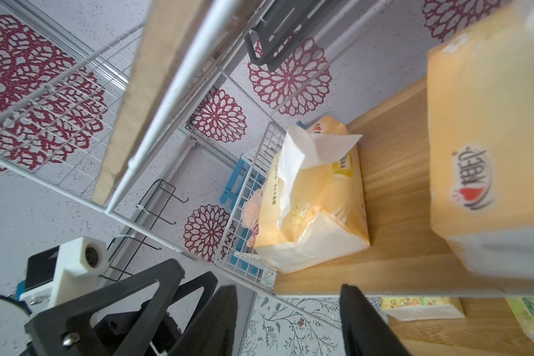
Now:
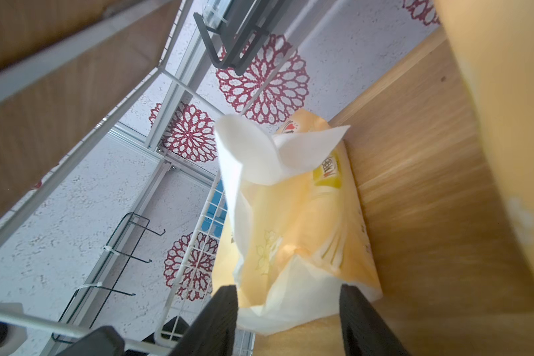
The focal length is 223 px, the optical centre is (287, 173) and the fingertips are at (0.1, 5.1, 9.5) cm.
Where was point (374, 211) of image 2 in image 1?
[372, 196]
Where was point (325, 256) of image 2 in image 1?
[337, 215]
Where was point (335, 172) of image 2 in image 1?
[348, 165]
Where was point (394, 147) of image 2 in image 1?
[393, 153]
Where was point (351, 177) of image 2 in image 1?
[359, 171]
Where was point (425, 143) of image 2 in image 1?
[413, 153]
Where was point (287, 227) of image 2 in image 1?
[313, 197]
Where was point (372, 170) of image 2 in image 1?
[374, 168]
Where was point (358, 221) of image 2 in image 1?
[360, 200]
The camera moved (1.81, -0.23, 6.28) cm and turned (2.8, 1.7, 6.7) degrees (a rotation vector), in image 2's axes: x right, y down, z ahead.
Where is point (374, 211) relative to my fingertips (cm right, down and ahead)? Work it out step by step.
In image 1: (372, 196)
Lens distortion: small
Corrected for the turn = (372, 196) rotated by (-2.8, -1.7, -6.7) degrees = (368, 197)
Shift in y = 197 - 211 = -14 px
Pixels from centre = 197 - 173 = 24 px
Depth = (focal length * move down - pixels from centre * move ahead) / shift = (223 * (-0.23) - 24 * 6.28) / (-14) = (-51.29 - 150.72) / (-14) = -202.01 / (-14) = 14.4 cm
Right of the camera ≈ 5.6 cm
Down from the camera ≈ 2.3 cm
From the fingertips = (right, down, depth) - fingertips = (5.6, 2.3, 14.4) - (0.1, 5.1, 9.5) = (5.5, -2.8, 4.9) cm
Between the fingers? no
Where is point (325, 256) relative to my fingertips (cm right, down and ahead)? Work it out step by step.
In image 1: (337, 215)
Lens distortion: small
Corrected for the turn = (337, 215) rotated by (-2.8, -1.7, -6.7) degrees = (336, 220)
Shift in y = 220 - 256 = -36 px
Pixels from centre = 220 - 173 = 47 px
Depth = (focal length * move down - pixels from centre * move ahead) / shift = (223 * (-0.23) - 47 * 6.28) / (-36) = (-51.29 - 295.16) / (-36) = -346.45 / (-36) = 9.6 cm
Right of the camera ≈ 1.6 cm
Down from the camera ≈ 3.4 cm
From the fingertips = (right, down, depth) - fingertips = (1.6, 3.4, 9.6) - (0.1, 5.1, 9.5) = (1.5, -1.7, 0.1) cm
Between the fingers? maybe
